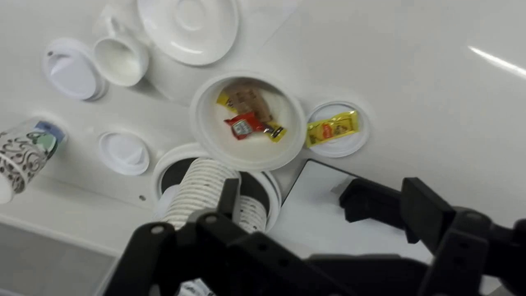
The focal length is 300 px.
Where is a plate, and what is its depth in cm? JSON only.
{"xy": [192, 37], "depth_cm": 38.0}
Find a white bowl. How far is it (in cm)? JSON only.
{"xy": [253, 155], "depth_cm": 44.5}
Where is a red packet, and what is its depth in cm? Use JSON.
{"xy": [241, 126], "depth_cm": 42.9}
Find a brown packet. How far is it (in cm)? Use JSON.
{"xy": [249, 98], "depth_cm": 41.0}
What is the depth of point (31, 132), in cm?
46.0
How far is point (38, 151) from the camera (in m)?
0.452
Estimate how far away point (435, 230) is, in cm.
12.9
